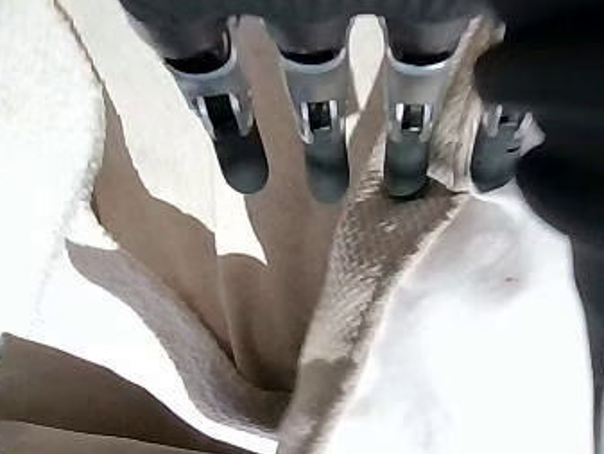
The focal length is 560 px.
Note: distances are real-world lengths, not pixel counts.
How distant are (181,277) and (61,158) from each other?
5.10 inches

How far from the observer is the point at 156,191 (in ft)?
1.38

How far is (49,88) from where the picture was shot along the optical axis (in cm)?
45.4

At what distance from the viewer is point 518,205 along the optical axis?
162mm

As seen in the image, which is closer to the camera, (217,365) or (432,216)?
(432,216)

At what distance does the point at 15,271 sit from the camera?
1.617ft

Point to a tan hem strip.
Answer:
(346, 320)

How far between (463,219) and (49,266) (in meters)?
0.40

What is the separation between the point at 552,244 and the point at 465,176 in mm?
35

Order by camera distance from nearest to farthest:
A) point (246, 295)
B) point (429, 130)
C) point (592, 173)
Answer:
1. point (592, 173)
2. point (429, 130)
3. point (246, 295)

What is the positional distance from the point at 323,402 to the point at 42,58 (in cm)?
40.1

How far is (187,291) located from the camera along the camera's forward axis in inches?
16.80

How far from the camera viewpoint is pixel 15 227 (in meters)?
0.48

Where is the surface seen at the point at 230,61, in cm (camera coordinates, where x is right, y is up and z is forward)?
(-1.5, 3.3, 12.6)

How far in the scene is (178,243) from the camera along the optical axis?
420mm

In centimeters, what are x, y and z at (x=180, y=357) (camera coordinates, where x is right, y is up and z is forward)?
(-9.4, -10.0, 42.5)

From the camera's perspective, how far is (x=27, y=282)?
48.9cm

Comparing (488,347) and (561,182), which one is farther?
(488,347)
